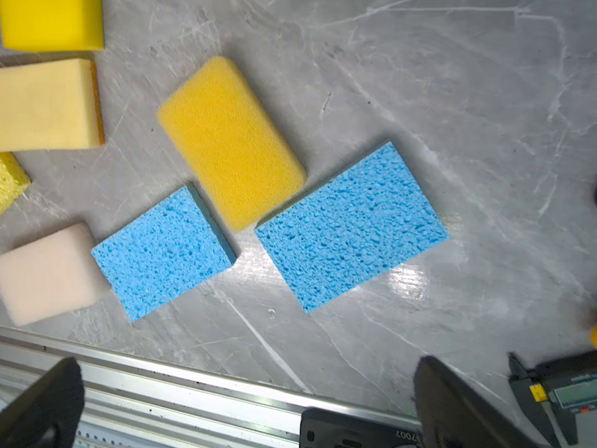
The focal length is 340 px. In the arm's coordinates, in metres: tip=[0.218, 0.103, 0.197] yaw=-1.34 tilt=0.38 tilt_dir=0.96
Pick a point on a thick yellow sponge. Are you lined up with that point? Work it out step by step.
Thick yellow sponge: at (213, 119)
Spot straight below the gripper: (309, 211)
Error right in the picture ≈ -0.077 m
Error up in the picture ≈ 0.064 m
Picture right, in the arm's axes = (cos(yaw), sin(yaw)) = (cos(-1.34), sin(-1.34)) = (0.229, -0.973)
Picture up, in the arm's axes = (-sin(yaw), cos(yaw)) = (0.973, 0.229)
Move = error right × picture right + error up × picture up = -0.077 × (0.229, -0.973) + 0.064 × (0.973, 0.229) = (0.045, 0.090) m
Goal = tip + move = (0.218, 0.103) + (0.045, 0.090) = (0.263, 0.193) m
Distance to move = √(0.045² + 0.090²) = 0.101 m
Lined up (within 0.02 m)? 0.101 ≥ 0.02, so no
